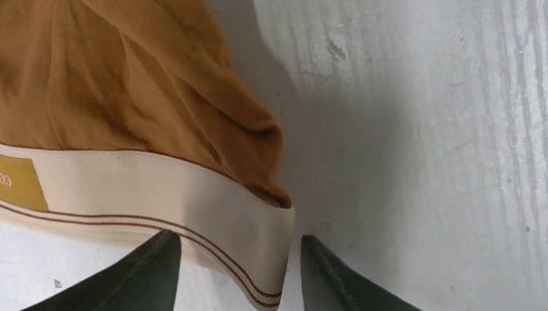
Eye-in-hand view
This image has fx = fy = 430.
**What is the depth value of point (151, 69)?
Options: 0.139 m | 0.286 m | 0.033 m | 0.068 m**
0.139 m

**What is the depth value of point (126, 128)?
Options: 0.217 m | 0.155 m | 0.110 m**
0.155 m

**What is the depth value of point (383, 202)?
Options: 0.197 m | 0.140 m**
0.140 m

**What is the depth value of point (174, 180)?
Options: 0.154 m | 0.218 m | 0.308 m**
0.154 m

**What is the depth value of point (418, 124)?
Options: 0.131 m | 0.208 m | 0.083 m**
0.131 m

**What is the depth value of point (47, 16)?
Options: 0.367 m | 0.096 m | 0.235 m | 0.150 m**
0.150 m

